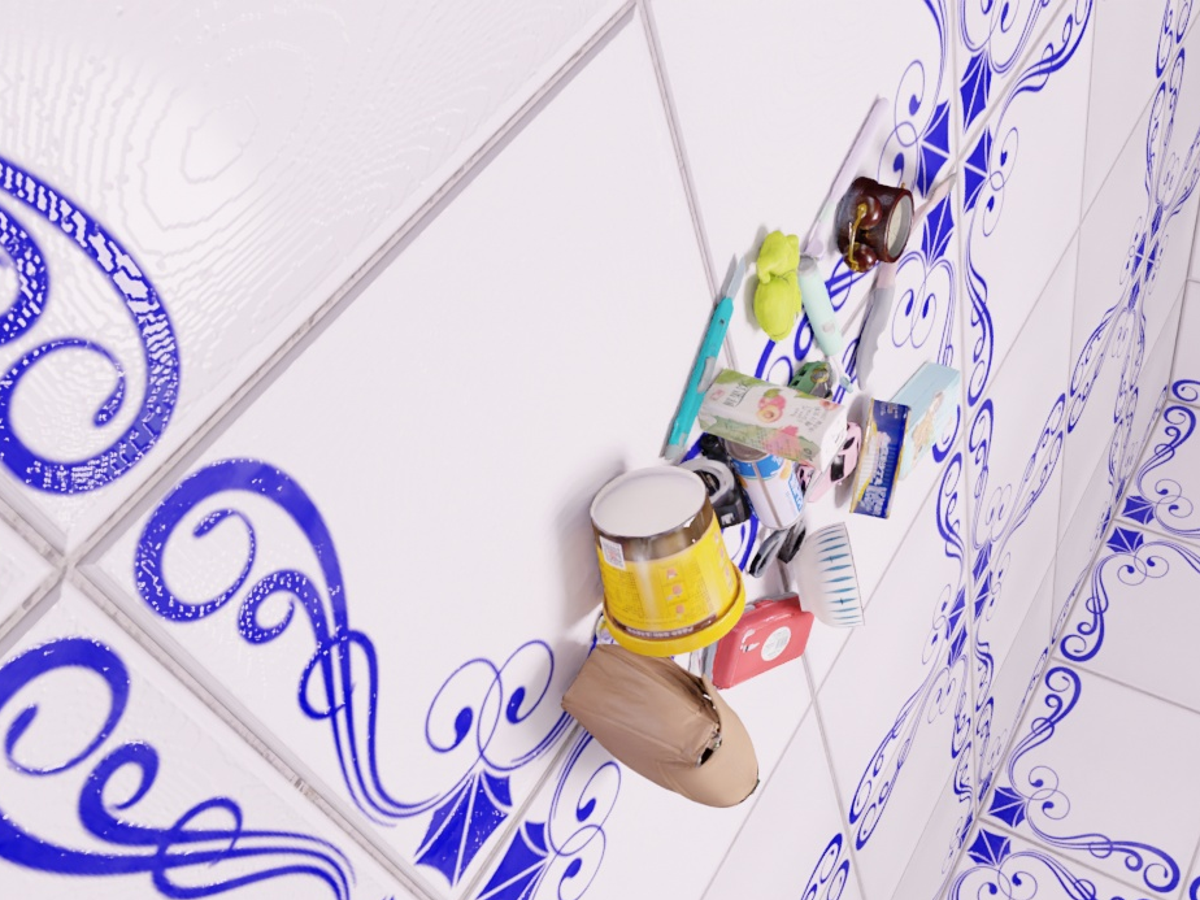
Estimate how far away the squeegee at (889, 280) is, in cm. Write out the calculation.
Edges: (951, 168), (860, 387)
Real span ≈ 26.1 cm
Span in pixels = sqrt((951 - 860)^2 + (387 - 168)^2) = 237 px
Focal length ≈ 1190 px
Depth = focal length * real span / span in pixels = 1190 * 26.1 / 237 = 131.1 cm
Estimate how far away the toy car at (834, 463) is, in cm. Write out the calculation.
Edges: (862, 428), (806, 501)
Real span ≈ 10.1 cm
Span in pixels = sqrt((862 - 806)^2 + (501 - 428)^2) = 92 px
Depth = focal length * real span / span in pixels = 1190 * 10.1 / 92 = 130.6 cm
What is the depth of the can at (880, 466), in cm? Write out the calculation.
Edges: (891, 401), (869, 516)
Real span ≈ 13.7 cm
Span in pixels = sqrt((891 - 869)^2 + (516 - 401)^2) = 117 px
Depth = focal length * real span / span in pixels = 1190 * 13.7 / 117 = 139.3 cm
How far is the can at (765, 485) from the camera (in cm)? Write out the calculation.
Edges: (730, 440), (774, 530)
Real span ≈ 9.7 cm
Span in pixels = sqrt((774 - 730)^2 + (530 - 440)^2) = 100 px
Depth = focal length * real span / span in pixels = 1190 * 9.7 / 100 = 115.4 cm
